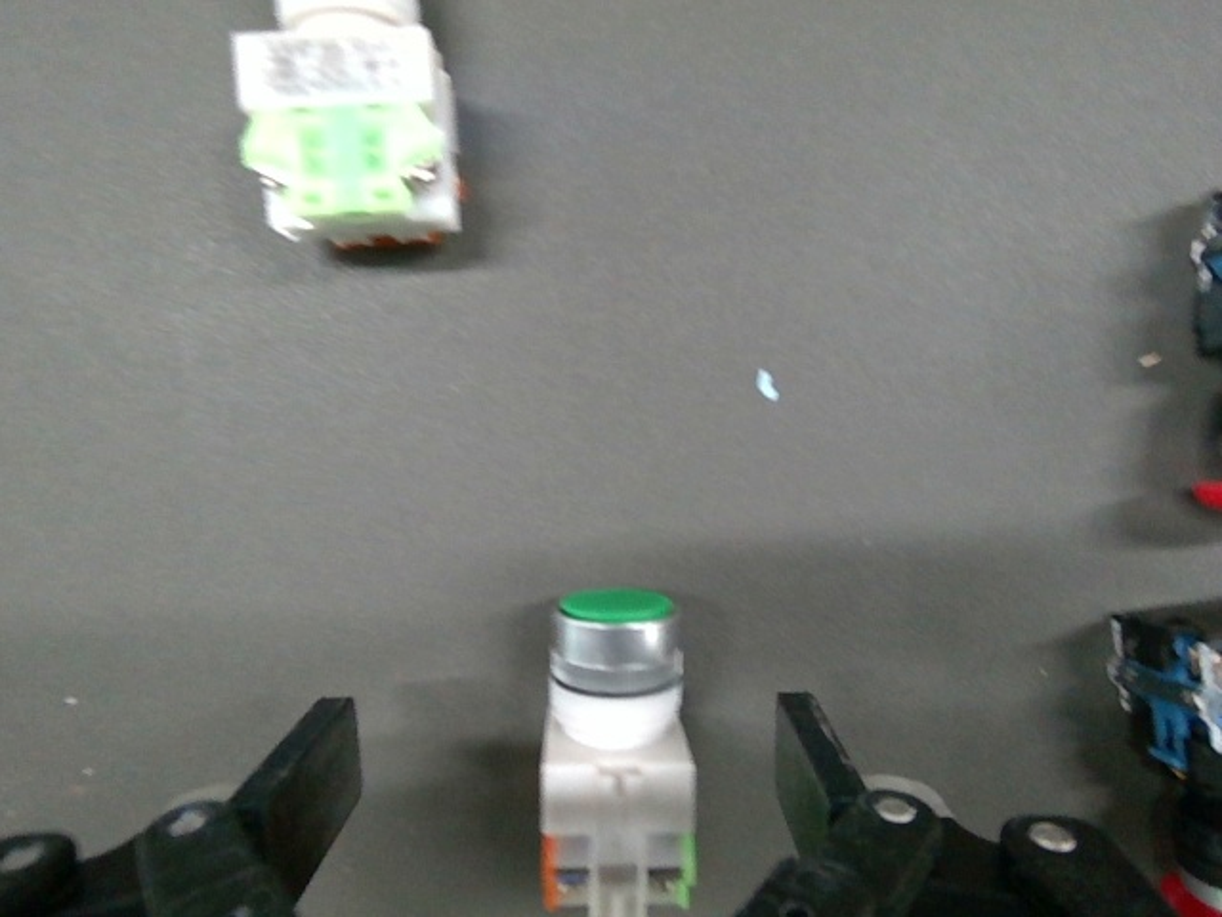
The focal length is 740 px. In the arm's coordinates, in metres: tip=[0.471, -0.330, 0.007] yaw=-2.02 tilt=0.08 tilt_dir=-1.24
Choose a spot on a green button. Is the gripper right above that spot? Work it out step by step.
Green button: pixel (613, 755)
Going straight down, the gripper lands at: (570, 746)
Gap right in the picture ≈ 0.009 m
Gap up in the picture ≈ 0.003 m
Picture right, in the arm's axes = (cos(yaw), sin(yaw)) = (cos(-2.02), sin(-2.02)) = (-0.434, -0.901)
Picture up, in the arm's axes = (-sin(yaw), cos(yaw)) = (0.901, -0.434)
Move = gap right × picture right + gap up × picture up = 0.009 × (-0.434, -0.901) + 0.003 × (0.901, -0.434) = (-0.001, -0.009) m
Goal = tip + move = (0.471, -0.330) + (-0.001, -0.009) = (0.470, -0.339) m
Length of the move = √((-0.001)² + (-0.009)²) = 0.009 m
Lined up (within 0.02 m)? 0.009 < 0.02, so yes
